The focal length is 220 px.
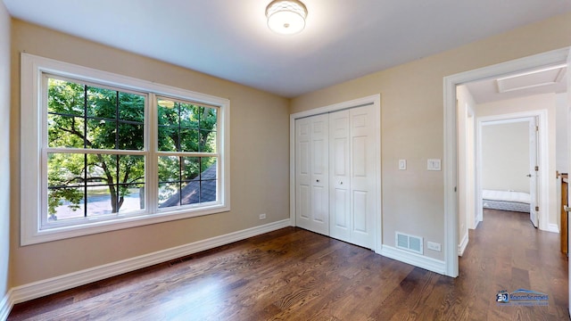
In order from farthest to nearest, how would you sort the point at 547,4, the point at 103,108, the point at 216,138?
the point at 216,138
the point at 103,108
the point at 547,4

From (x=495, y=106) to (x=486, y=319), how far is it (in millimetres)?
4189

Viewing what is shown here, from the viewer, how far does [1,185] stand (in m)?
1.66

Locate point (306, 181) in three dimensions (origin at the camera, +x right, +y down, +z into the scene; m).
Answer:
(0.38, 0.38, 3.95)

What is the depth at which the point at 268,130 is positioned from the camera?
3795 mm

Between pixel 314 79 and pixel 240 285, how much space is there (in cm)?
278

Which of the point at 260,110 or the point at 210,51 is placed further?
the point at 260,110

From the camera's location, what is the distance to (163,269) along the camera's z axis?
97.1 inches

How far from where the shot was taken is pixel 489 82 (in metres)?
3.09

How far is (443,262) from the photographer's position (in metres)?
2.36

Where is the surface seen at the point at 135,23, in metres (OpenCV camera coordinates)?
(-1.32, -1.20, 1.92)

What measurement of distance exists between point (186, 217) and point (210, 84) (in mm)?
1843

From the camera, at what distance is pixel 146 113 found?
262cm

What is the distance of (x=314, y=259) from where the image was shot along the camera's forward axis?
2754mm

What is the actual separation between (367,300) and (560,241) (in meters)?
3.12

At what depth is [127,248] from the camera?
7.91ft

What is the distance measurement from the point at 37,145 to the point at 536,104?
6942 millimetres

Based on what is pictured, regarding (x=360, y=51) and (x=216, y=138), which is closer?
(x=360, y=51)

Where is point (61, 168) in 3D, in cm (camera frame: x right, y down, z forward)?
(-221, 8, 215)

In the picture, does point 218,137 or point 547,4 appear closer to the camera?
point 547,4

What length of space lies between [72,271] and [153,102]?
192 centimetres

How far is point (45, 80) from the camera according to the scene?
208 centimetres

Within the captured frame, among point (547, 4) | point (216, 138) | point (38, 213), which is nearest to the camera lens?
point (547, 4)
